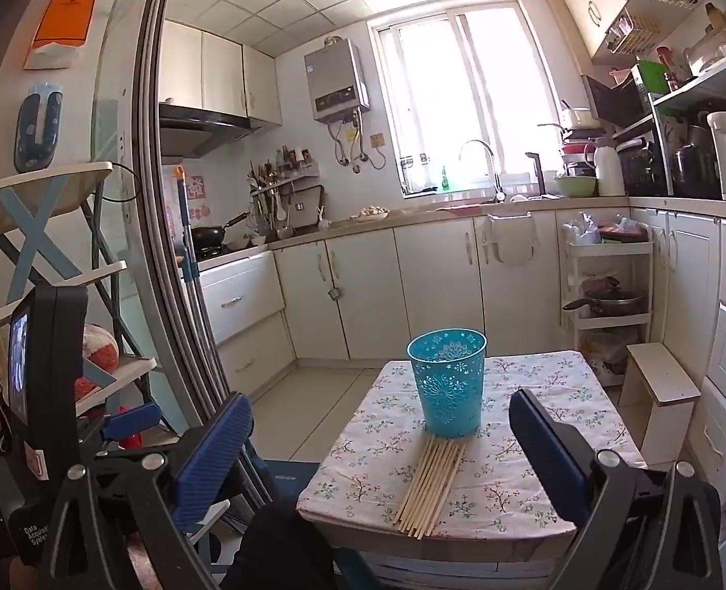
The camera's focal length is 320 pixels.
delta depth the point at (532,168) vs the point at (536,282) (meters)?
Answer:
About 0.37 metres.
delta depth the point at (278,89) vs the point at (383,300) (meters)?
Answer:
About 0.42 metres.
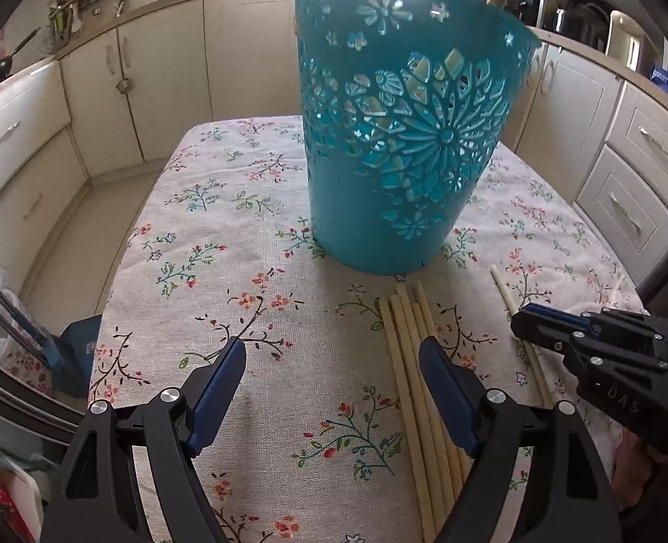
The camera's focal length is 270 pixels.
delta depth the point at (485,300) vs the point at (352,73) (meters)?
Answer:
About 0.08 metres.
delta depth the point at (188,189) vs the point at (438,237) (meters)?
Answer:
About 0.06 metres.
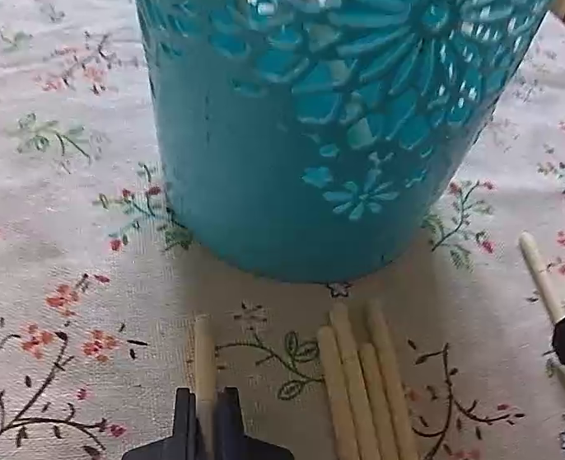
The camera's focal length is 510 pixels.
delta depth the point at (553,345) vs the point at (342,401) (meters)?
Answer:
About 0.02 metres.
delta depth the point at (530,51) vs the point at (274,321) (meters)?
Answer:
About 0.16 metres.
